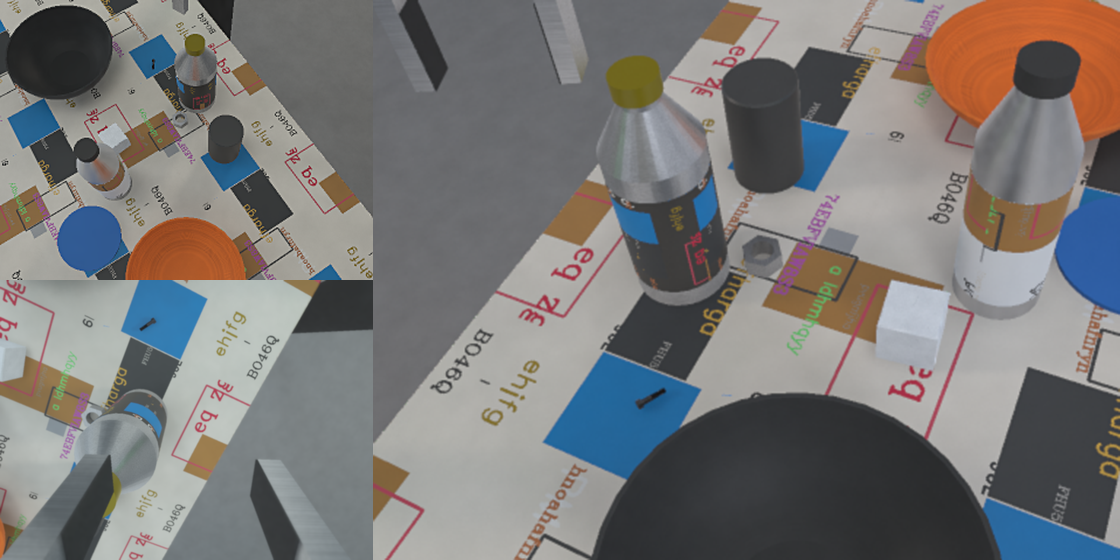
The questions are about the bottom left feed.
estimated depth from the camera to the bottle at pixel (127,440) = 178 mm
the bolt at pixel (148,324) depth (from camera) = 270 mm
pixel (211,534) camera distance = 1339 mm
